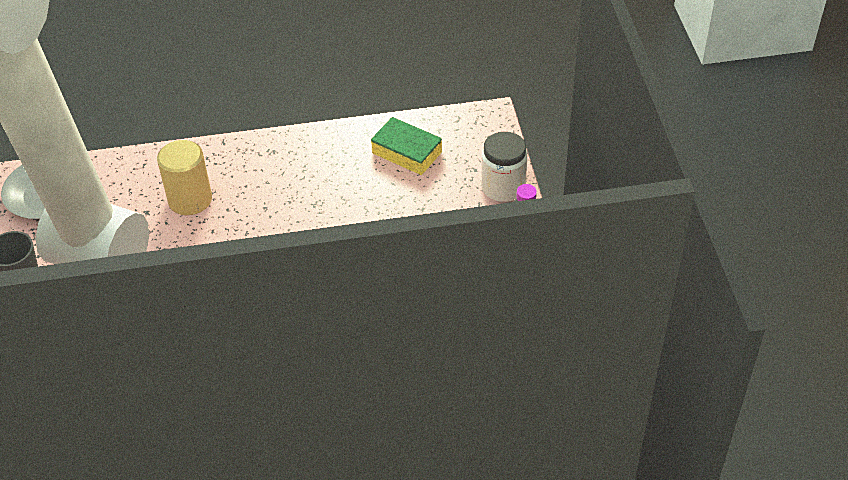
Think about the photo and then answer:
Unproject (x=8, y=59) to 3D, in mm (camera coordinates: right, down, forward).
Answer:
(-485, -211, 1461)

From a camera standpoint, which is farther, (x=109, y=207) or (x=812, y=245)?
(x=812, y=245)

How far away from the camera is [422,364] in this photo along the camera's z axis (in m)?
1.462

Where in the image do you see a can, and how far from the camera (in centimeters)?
(184, 177), 200.9 centimeters

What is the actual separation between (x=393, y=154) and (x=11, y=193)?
2.117ft

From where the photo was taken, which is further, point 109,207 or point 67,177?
point 109,207

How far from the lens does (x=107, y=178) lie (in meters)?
2.141

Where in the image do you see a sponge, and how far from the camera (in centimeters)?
[406, 145], 212.9 centimeters

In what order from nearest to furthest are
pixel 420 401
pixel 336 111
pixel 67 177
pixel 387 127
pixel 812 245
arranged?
pixel 420 401
pixel 67 177
pixel 387 127
pixel 812 245
pixel 336 111

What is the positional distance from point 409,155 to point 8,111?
758 millimetres

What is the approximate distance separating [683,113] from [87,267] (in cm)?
225.7

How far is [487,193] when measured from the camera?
2082 mm

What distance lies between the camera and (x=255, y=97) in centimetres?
331.8

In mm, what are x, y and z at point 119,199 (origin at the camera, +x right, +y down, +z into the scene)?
(-513, -68, 2108)

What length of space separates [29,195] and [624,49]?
101.6cm

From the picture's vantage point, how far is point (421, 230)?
1285mm

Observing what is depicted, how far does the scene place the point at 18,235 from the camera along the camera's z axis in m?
1.928

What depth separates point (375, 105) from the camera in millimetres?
3288

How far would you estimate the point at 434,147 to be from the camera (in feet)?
6.978
